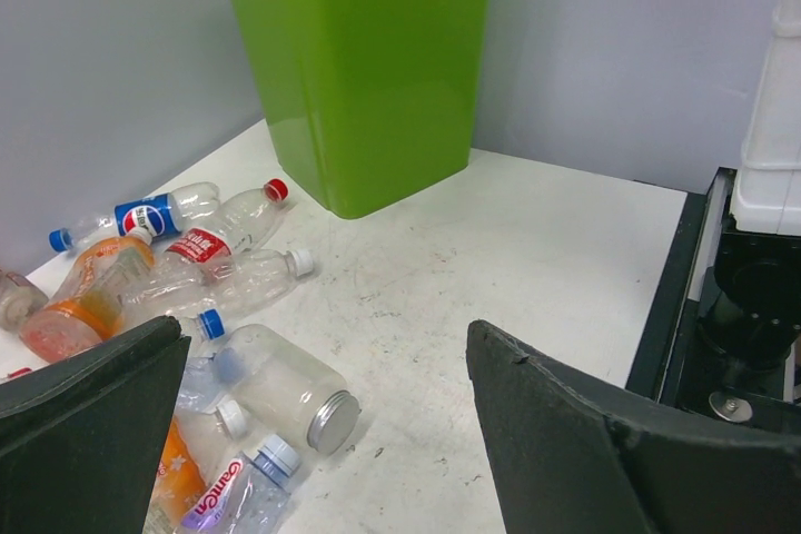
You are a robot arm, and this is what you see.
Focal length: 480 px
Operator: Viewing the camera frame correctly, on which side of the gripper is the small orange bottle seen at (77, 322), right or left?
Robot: left
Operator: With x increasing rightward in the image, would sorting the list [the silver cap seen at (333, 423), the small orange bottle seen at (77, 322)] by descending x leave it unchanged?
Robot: yes
